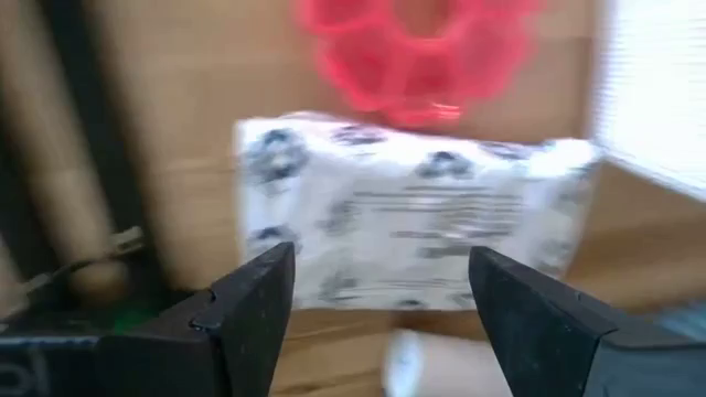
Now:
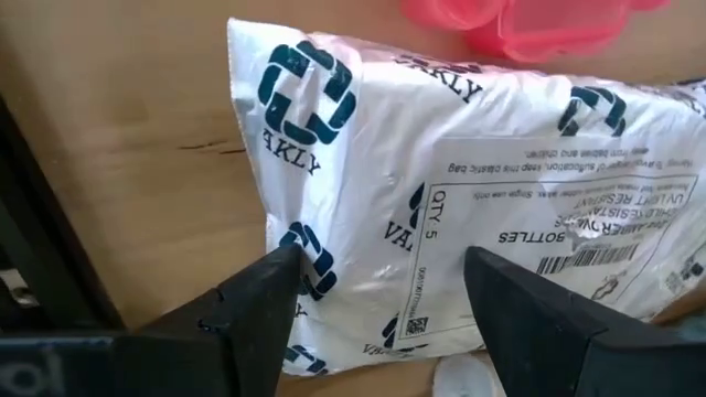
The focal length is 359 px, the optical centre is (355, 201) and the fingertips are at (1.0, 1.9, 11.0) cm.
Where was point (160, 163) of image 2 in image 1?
[207, 180]
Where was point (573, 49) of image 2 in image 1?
[440, 119]
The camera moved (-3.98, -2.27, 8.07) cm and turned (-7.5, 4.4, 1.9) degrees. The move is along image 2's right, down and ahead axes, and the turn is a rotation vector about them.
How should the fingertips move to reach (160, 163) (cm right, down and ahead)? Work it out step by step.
Match in image 1: (207, 180)
Lens distortion: small
Without the rotation = (207, 180) rotated by (7.5, -4.4, -1.9) degrees = (169, 136)
Shift in y = 136 − 163 = -27 px
Pixels from centre = 136 − 201 = -65 px
Depth = (focal length × move down − pixels from centre × move ahead) ÷ shift = (359 × (-2.27) − (-65) × 8.07) ÷ (-27) = (-814.93 − (-524.55)) ÷ (-27) = -290.38 ÷ (-27) = 10.8 cm
Right of the camera = (x − centre x) × depth ÷ focal length = (160 − 355) × 10.8 ÷ 359 = -5.9 cm
Down from the camera = (y − centre y) × depth ÷ focal length = (163 − 201) × 10.8 ÷ 359 = -1.1 cm
From the fingertips = (right, down, depth) − fingertips = (-5.9, -1.1, 10.8) − (1.0, 1.9, 11.0) = (-6.9, -3.0, -0.2) cm
Between the fingers? no
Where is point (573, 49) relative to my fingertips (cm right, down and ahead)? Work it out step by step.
Match in image 1: (440, 119)
Lens distortion: small
Without the rotation = (440, 119) rotated by (7.5, -4.4, -1.9) degrees = (411, 67)
Shift in x = 411 − 573 = -162 px
Pixels from centre = 411 − 355 = 56 px
Depth = (focal length × move right − pixels from centre × move ahead) ÷ shift = (359 × (-3.98) − 56 × 8.07) ÷ (-162) = (-1428.82 − 451.92) ÷ (-162) = -1880.74 ÷ (-162) = 11.6 cm
Right of the camera = (x − centre x) × depth ÷ focal length = (573 − 355) × 11.6 ÷ 359 = 7.0 cm
Down from the camera = (y − centre y) × depth ÷ focal length = (49 − 201) × 11.6 ÷ 359 = -4.9 cm
From the fingertips = (right, down, depth) − fingertips = (7.0, -4.9, 11.6) − (1.0, 1.9, 11.0) = (6.0, -6.8, 0.6) cm
Between the fingers? no
